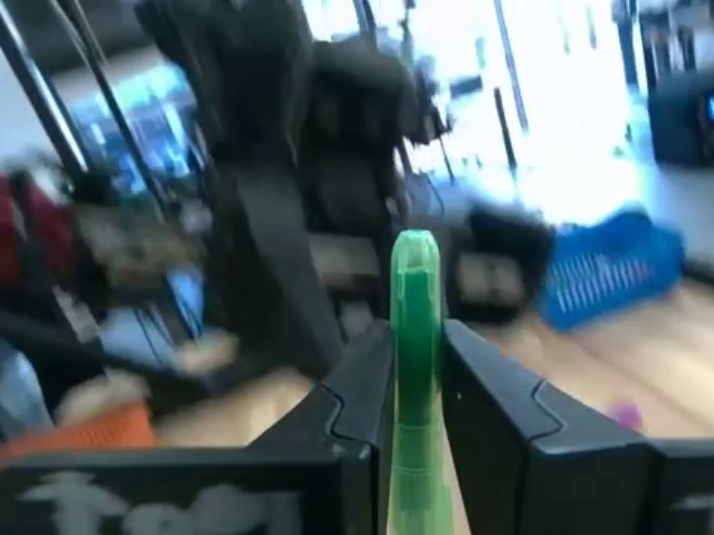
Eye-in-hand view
> Give the depth of pixel (45,109) relative to the camera. Tell me briefly.
1.54 metres or so.
> Give the depth of pixel (481,85) relative to the camera. Tell me briefly.
4.21 metres or so.
> Give the depth of pixel (186,378) relative to the camera. Tell me briefly.
0.55 metres or so.
> Give the depth of pixel (405,467) relative to the camera. Tell me briefly.
0.10 metres or so.
> Give the depth of pixel (573,201) relative to the camera. Tell me briefly.
3.14 metres or so.
> Give the depth of pixel (252,238) relative to the camera. Tell me briefly.
0.15 metres or so.
> distance camera pixel (624,127)
Answer in a sentence.
That's 3.99 metres.
